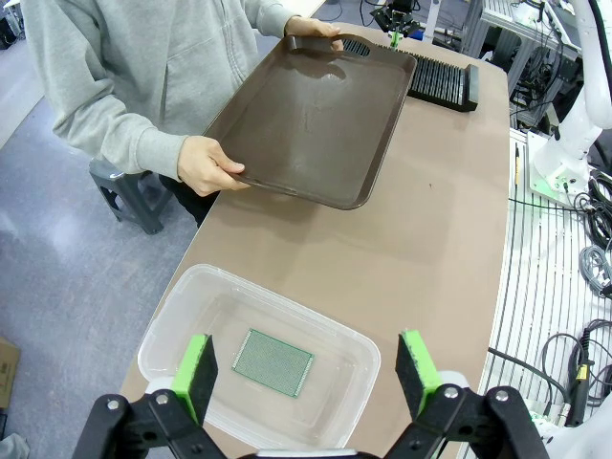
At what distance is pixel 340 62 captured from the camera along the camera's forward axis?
0.646m

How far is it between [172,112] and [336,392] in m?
0.586

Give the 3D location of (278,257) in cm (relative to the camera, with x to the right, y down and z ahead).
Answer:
(-5.1, 4.3, 62.8)

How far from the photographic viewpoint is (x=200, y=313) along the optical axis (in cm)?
57.7

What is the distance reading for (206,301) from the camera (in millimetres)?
578

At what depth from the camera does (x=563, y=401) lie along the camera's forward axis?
58.9 centimetres

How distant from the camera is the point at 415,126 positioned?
0.771 m

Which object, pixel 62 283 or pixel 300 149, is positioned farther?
pixel 62 283

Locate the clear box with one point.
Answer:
(173, 316)

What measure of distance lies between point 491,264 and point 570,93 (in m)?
2.098

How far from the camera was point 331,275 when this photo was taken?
2.002 feet

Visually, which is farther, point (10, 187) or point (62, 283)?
point (10, 187)

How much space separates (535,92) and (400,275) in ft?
6.433

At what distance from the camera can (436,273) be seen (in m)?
0.609

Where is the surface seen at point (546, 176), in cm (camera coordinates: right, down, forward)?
(70.5, -17.0, 83.5)

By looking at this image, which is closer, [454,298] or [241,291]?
[241,291]

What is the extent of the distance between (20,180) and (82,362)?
4.815ft

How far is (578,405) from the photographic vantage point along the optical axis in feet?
1.767
